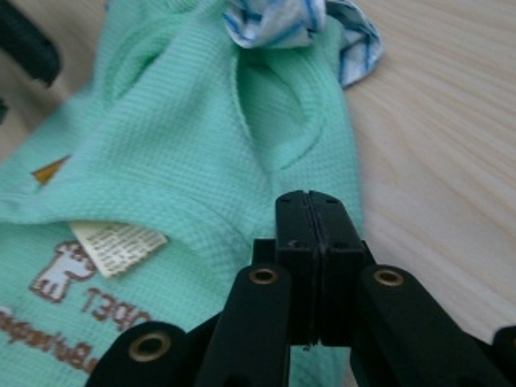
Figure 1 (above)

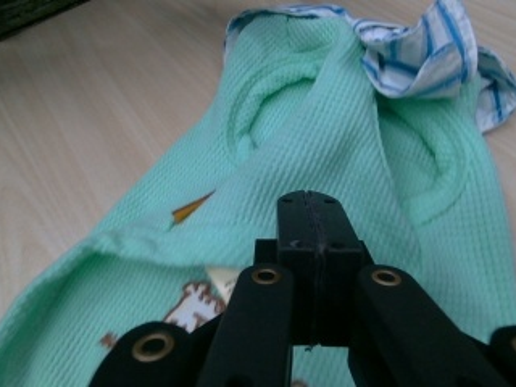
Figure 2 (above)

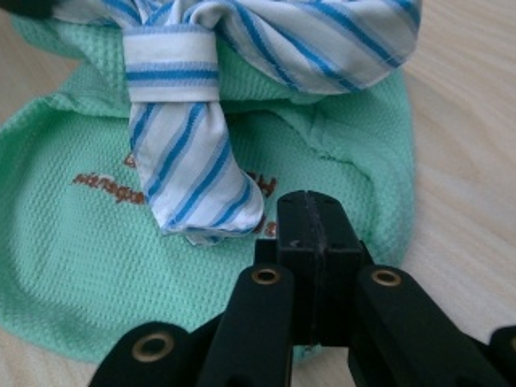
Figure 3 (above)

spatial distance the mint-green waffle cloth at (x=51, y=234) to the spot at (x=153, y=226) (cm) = 5
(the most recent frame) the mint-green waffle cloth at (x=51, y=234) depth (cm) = 15
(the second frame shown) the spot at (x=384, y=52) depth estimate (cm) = 14
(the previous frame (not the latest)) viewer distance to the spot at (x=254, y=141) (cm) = 18
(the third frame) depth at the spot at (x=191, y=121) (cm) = 10
